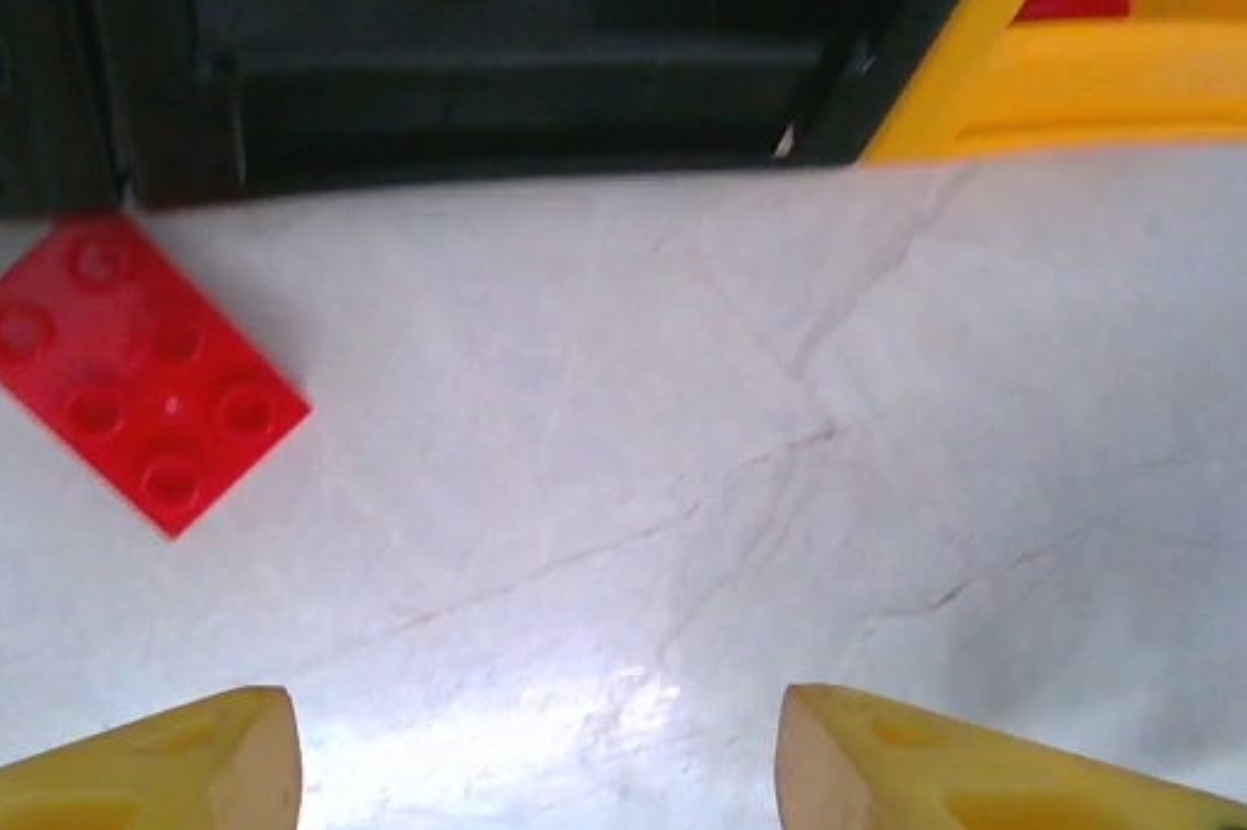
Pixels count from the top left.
Query: Suppose two grippers wait at opposite side edges of the image. Which one, left or right, has the longer reach to the flat red lego at pixel 126,372?
Result: Right
Query: If the image were mistakenly rotated 180 degrees, which side of centre would the flat red lego at pixel 126,372 land on, left or right?
Result: Right
